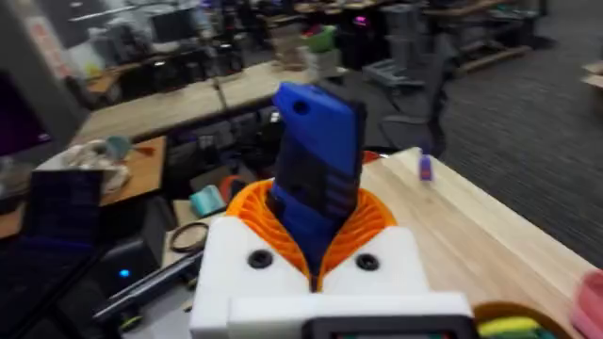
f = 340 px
Question: What's the camera's distance to the spot at pixel <566, 156> (centimetres)? Just the number.
Answer: 241

Question: What's the camera's distance to the spot at pixel <74, 141> (centimetres)? Just the number.
Answer: 200

Question: What's the camera's distance to the spot at pixel <547, 136> (centimetres)? Just the number.
Answer: 268

Question: What's the camera's distance to the spot at pixel <409, 37> (centimetres)? Just the number.
Answer: 350

Question: What's the camera's distance to the spot at pixel <496, 282> (centimetres)? Just the number.
Answer: 60

